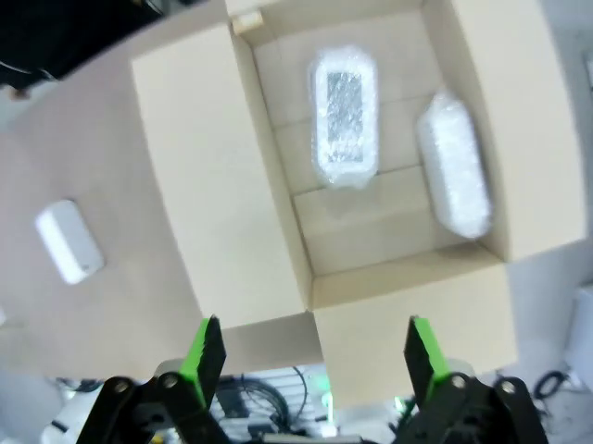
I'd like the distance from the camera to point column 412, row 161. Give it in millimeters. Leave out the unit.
434
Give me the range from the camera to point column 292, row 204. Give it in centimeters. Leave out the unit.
45.8
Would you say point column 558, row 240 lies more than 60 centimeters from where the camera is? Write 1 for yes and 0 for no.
0
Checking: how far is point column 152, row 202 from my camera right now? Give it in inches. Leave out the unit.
19.3
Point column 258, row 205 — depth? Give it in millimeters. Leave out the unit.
360
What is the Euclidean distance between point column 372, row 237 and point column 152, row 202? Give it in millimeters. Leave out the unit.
335
